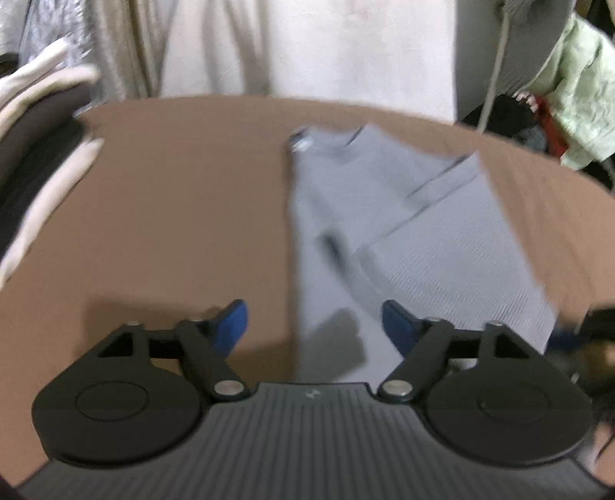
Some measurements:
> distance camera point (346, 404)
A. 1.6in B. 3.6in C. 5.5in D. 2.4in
D
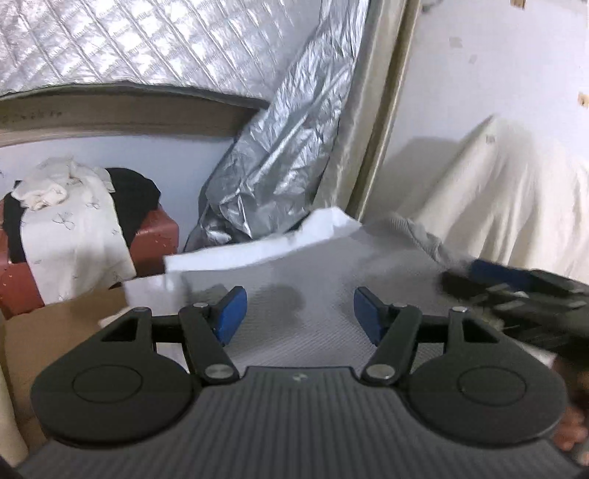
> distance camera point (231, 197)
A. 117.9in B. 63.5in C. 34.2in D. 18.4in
C
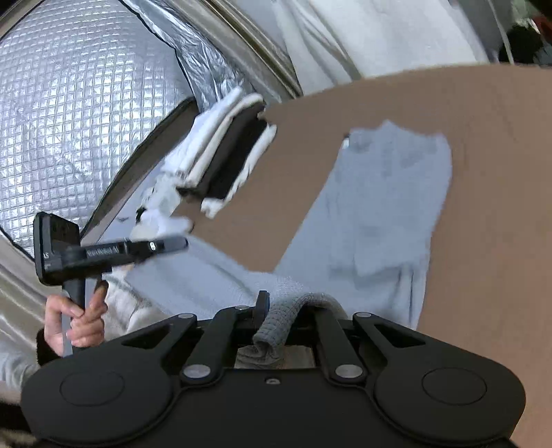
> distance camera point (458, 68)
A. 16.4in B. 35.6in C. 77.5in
A
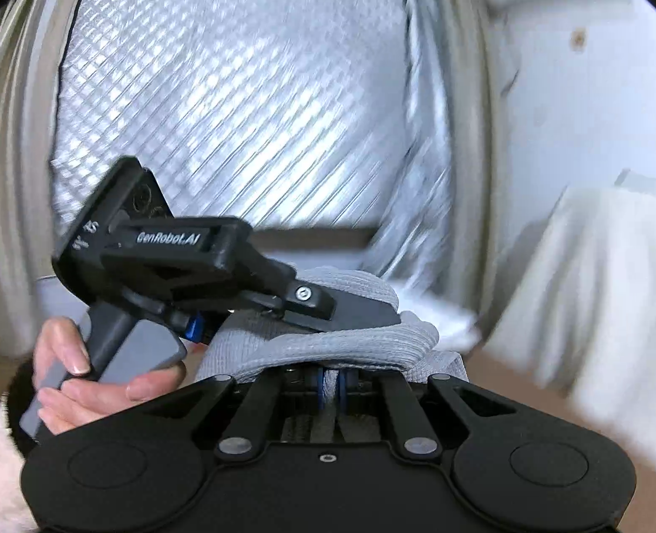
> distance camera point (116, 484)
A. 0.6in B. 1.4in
B
